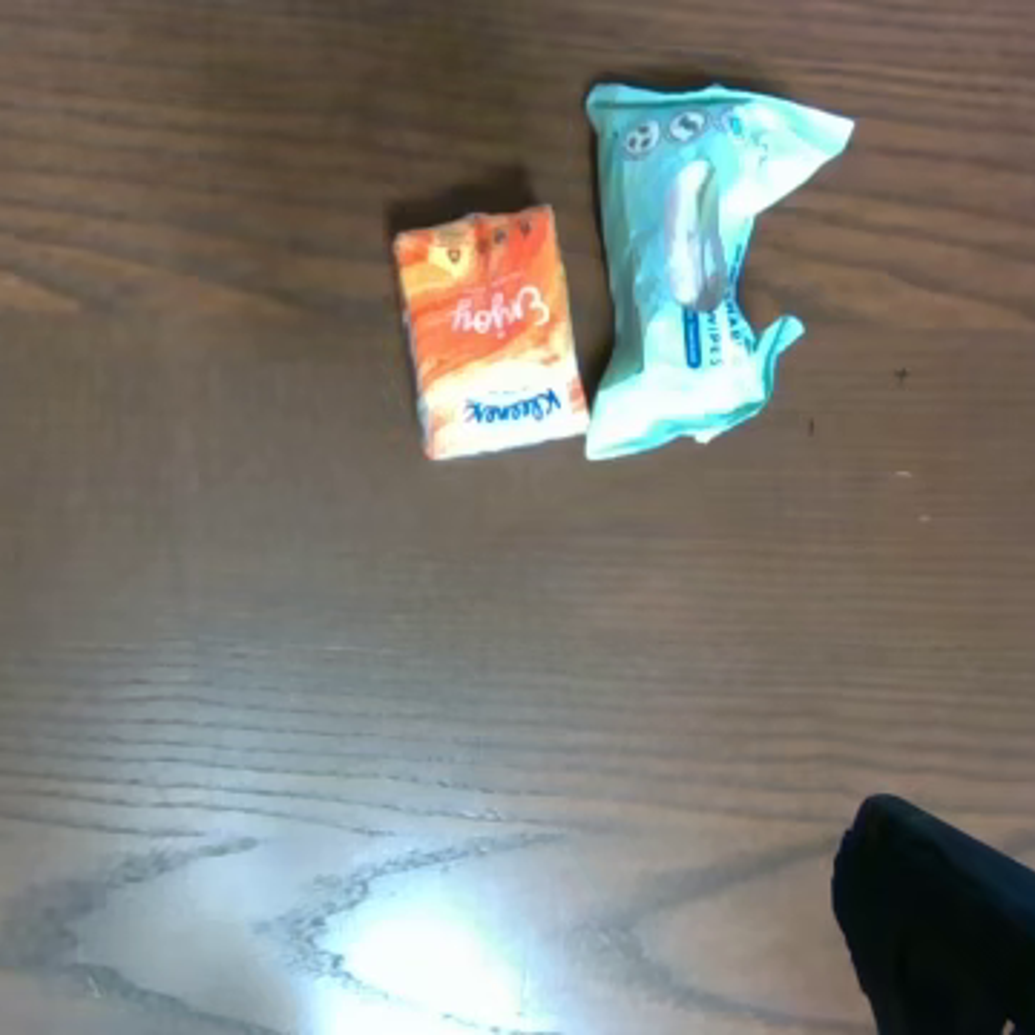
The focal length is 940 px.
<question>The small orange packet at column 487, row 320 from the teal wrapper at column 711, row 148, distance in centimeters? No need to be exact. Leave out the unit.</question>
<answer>9</answer>
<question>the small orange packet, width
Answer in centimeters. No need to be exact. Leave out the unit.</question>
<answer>5</answer>
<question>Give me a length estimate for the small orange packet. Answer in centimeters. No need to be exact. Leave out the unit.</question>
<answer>7</answer>
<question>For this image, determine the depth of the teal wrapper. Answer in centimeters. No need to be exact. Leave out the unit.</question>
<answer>28</answer>
